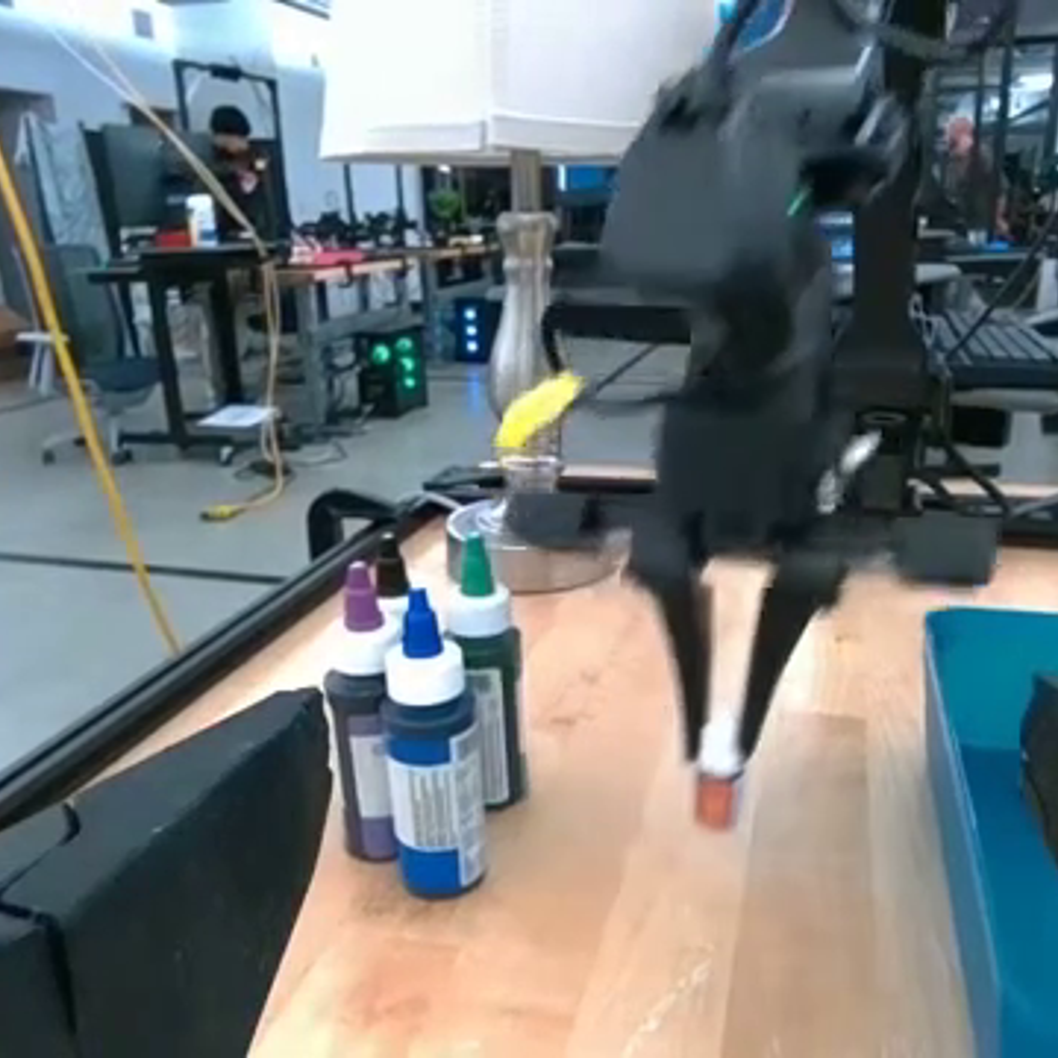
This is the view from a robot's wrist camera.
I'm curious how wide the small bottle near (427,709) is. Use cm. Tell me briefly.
About 3.1 cm, judging by the image.
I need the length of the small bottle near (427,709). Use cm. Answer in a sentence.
I'd say 11.7 cm.
